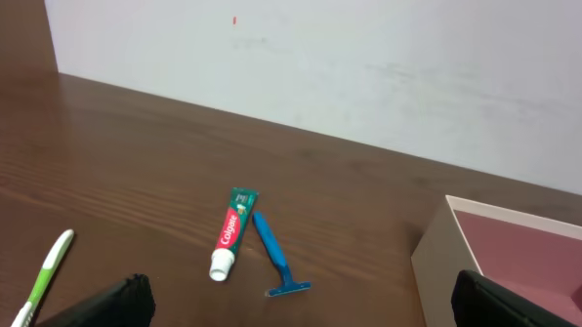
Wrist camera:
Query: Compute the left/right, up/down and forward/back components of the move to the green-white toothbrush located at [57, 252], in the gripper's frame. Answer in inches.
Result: left: 8 in, down: 4 in and forward: 6 in
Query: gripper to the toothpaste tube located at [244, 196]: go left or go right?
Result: left
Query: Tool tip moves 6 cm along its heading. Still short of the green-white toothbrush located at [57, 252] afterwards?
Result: yes
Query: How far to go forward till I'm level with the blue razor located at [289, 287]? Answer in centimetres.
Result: 15 cm
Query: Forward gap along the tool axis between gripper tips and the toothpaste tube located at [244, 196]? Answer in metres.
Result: 0.27 m
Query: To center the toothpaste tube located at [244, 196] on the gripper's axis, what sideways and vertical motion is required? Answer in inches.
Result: left: 2 in and down: 5 in
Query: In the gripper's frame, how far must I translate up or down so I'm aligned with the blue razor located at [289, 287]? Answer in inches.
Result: down: 6 in
